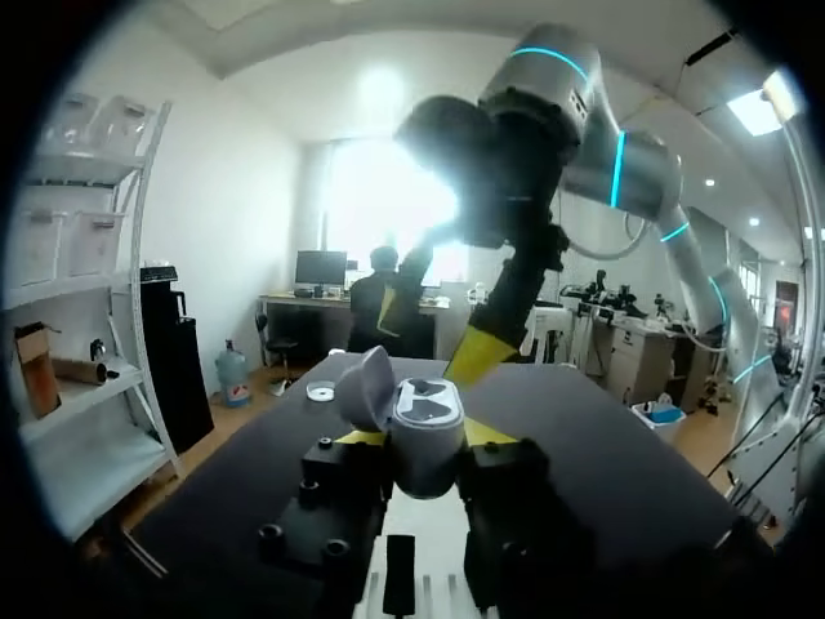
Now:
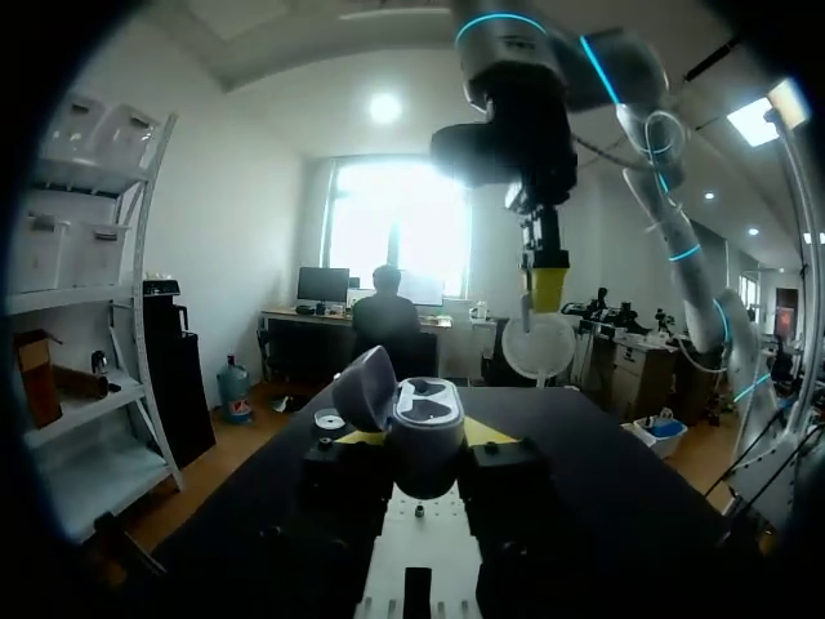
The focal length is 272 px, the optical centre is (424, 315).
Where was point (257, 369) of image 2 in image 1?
[255, 353]
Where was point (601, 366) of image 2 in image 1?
[599, 351]
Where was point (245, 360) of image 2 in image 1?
[243, 344]
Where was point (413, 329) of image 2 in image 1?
[411, 310]
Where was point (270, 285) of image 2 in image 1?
[268, 269]
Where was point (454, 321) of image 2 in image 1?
[452, 302]
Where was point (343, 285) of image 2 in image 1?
[341, 268]
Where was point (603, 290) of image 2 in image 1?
[602, 273]
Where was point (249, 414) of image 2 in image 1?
[247, 398]
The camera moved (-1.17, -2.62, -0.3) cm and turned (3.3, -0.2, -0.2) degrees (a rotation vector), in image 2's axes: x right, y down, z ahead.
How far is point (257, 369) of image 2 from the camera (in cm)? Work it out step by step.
In image 1: (255, 353)
Lens distortion: too large to triangulate
Depth ~ 218.1 cm
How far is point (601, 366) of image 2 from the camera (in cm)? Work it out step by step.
In image 1: (599, 351)
Lens distortion: too large to triangulate
Depth ~ 193.8 cm
